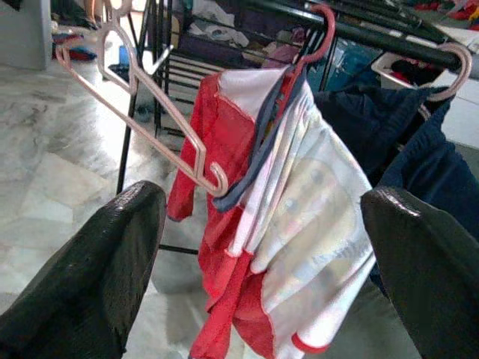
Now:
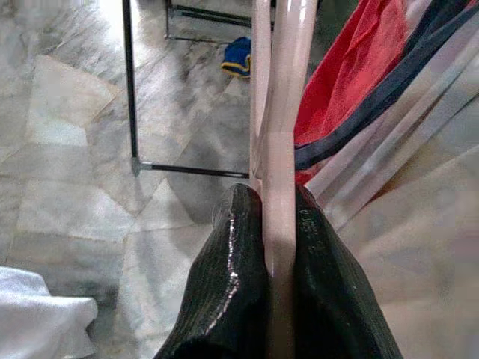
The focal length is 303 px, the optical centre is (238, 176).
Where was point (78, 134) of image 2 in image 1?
[66, 213]
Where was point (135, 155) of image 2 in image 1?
hidden
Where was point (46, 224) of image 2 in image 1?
[19, 287]
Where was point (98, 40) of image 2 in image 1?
[97, 146]
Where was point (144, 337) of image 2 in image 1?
out of view
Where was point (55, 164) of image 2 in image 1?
[40, 235]
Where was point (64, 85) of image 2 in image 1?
[62, 175]
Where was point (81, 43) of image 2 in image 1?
[83, 147]
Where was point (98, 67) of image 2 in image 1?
[94, 165]
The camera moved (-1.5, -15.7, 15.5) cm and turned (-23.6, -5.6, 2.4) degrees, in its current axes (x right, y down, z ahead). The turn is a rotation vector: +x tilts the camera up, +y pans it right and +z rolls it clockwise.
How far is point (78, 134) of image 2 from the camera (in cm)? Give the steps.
Same point in image 1: (66, 213)
Lens distortion: small
Without the rotation = (66, 213) rotated by (23.6, 5.6, -2.4) degrees = (98, 93)
Disparity in y = 93 - 134 = -41 px
Pixels from centre = 93 - 176 = -83 px
Depth = (focal length · move down - pixels from centre · move ahead) / disparity = (303 · (-15.7) - (-83) · 15.5) / (-41) = (-4757.1 - (-1286.5)) / (-41) = -3470.6 / (-41) = 84.6 cm
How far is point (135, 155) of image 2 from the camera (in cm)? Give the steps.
Same point in image 1: hidden, so can't triangulate
Depth by eye ≈ 78.1 cm
